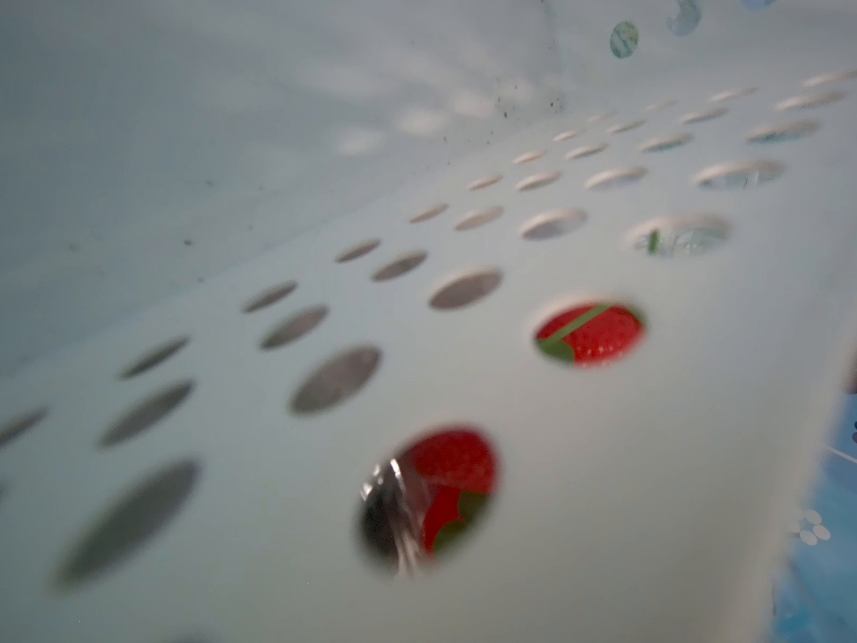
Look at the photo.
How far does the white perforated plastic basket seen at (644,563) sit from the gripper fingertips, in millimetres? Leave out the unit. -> 74
